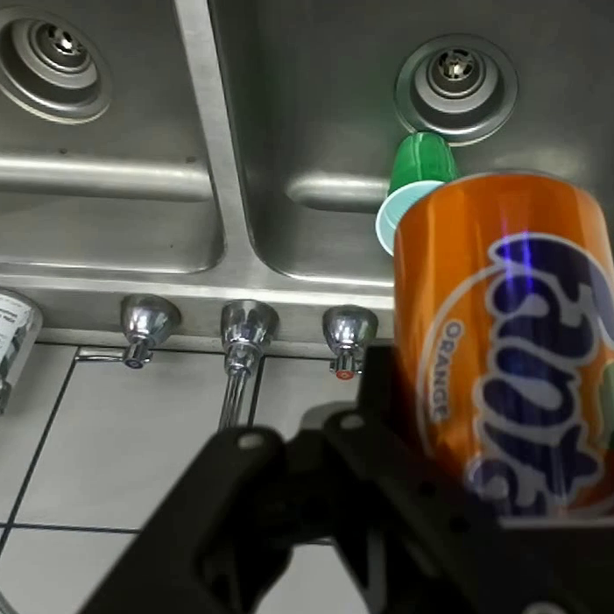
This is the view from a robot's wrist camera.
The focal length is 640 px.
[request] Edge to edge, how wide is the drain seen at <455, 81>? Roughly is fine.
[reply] Roughly 114 mm.
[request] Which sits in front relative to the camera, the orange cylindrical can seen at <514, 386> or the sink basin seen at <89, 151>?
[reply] The orange cylindrical can.
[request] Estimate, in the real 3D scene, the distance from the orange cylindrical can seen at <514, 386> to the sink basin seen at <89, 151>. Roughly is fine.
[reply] Roughly 642 mm.
